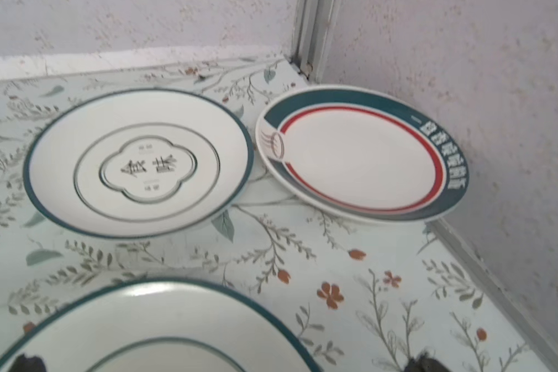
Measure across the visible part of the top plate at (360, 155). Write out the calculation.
Actual size ≈ 17.7 cm
Opposite edges: (256, 132), (468, 177)
Apparent size = √((468 − 256)² + (177 − 132)²) = 217 px
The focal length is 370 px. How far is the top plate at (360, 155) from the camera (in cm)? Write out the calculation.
Depth = focal length × actual size / apparent size = 370 × 17.7 / 217 = 30.2 cm
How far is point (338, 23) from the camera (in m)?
0.47
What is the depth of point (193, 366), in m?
0.20
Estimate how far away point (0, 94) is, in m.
0.38
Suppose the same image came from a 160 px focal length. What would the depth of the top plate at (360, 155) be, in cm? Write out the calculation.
Depth = focal length × actual size / apparent size = 160 × 17.7 / 217 = 13.1 cm
